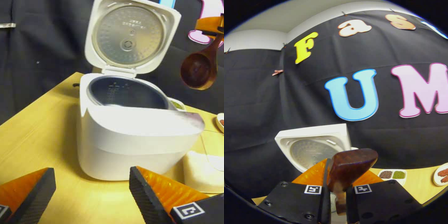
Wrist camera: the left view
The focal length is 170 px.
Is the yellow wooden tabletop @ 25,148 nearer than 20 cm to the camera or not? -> No.
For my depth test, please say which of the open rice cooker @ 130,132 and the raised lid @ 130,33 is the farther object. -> The raised lid.
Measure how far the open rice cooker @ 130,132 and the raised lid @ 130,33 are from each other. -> Approx. 32.1 cm.
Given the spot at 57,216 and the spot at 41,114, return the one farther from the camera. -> The spot at 41,114.
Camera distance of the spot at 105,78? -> Approx. 46.4 cm.
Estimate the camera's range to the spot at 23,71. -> Approx. 82.7 cm.
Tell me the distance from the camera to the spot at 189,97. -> Approx. 83.4 cm.
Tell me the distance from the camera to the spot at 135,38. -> Approx. 42.6 cm.
